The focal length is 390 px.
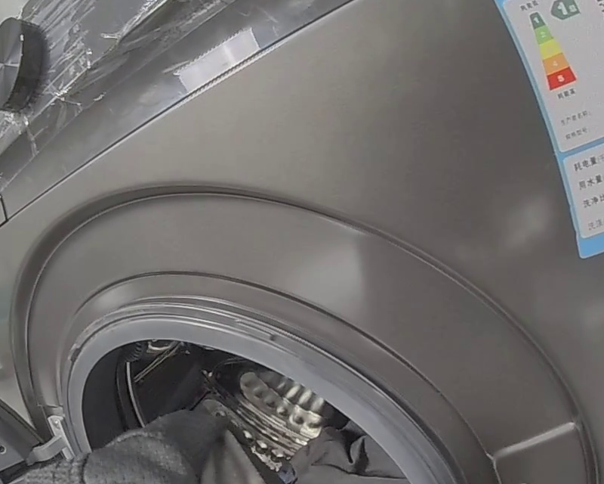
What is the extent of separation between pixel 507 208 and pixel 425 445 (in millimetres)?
115

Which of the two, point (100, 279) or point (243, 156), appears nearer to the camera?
point (243, 156)

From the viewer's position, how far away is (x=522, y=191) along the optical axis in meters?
0.14

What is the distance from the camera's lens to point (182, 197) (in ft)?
0.61

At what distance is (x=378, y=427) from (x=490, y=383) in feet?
0.18

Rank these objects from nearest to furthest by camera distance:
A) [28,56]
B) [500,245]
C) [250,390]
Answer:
[500,245] → [28,56] → [250,390]

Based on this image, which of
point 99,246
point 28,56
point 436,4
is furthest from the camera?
point 99,246

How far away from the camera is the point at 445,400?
17.9 centimetres

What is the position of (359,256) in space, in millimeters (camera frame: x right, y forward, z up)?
(24, 166, -6)

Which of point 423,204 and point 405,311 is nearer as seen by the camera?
point 423,204

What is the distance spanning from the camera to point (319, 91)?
14.4cm

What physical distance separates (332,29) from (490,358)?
14.3cm

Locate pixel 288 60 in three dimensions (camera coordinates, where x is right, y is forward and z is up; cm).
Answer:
(-0.3, 14.3, 6.9)

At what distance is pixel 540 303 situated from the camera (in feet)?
0.47

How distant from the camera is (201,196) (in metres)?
0.18

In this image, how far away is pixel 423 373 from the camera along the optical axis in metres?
0.18

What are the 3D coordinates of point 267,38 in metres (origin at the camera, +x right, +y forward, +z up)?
(-0.010, 0.142, 0.078)

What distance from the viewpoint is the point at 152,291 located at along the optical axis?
217 mm

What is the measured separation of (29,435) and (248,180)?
0.34 metres

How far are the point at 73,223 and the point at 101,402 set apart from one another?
186 millimetres

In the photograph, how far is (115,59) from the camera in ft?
0.52

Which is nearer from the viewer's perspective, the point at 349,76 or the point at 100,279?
the point at 349,76

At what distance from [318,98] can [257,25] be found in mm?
38
